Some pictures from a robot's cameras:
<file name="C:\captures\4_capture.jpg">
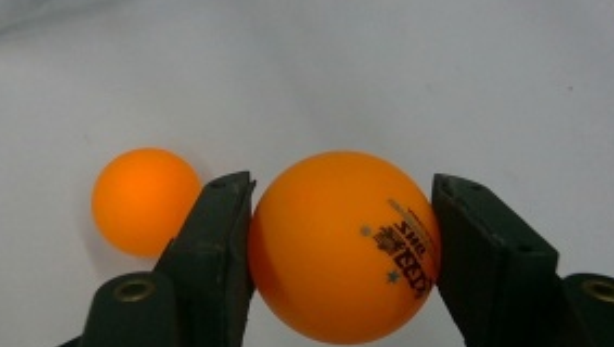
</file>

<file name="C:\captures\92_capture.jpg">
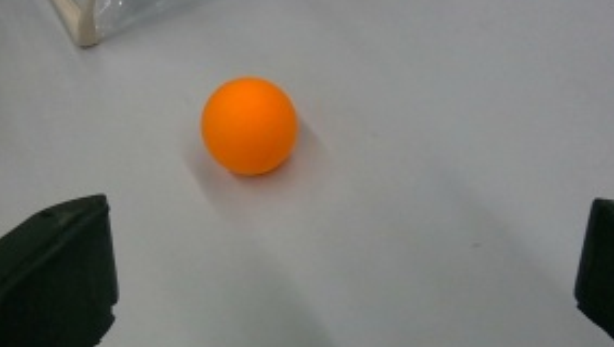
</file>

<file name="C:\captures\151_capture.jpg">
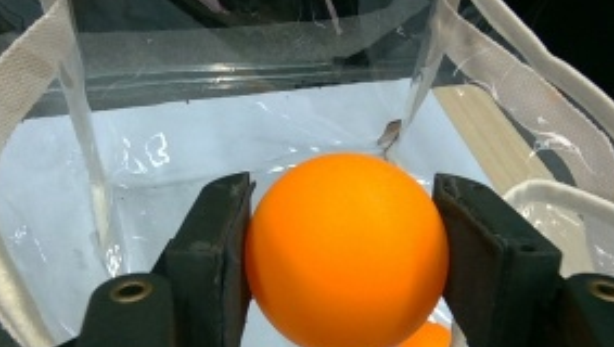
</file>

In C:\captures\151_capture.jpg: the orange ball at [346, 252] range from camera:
8.1 centimetres
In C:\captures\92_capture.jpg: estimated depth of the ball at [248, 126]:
18.0 centimetres
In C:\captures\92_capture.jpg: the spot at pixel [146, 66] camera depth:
24.1 centimetres
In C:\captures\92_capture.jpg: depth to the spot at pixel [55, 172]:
20.8 centimetres
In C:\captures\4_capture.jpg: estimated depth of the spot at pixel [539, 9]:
26.5 centimetres
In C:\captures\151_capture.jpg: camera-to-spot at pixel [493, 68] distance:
24.5 centimetres
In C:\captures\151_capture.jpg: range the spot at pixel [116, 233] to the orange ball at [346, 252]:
27.9 centimetres
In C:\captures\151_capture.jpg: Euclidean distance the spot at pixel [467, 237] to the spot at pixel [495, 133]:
42.5 centimetres
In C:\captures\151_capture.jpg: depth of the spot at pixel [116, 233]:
32.2 centimetres
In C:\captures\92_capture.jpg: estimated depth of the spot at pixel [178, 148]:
21.4 centimetres
